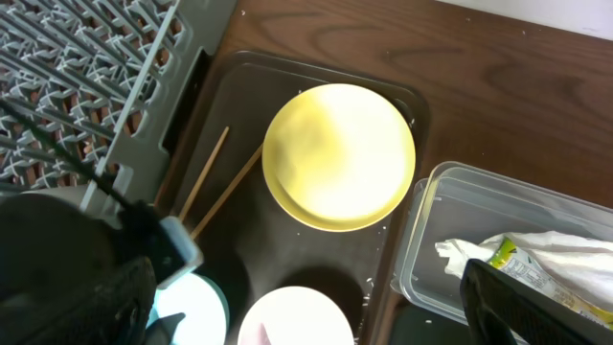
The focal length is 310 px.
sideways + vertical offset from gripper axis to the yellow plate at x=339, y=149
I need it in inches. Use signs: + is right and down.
[1.7, 2.7]

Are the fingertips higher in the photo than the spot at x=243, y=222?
no

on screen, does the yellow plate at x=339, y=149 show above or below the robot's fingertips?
above

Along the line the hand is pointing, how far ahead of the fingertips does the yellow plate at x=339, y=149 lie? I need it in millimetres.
302

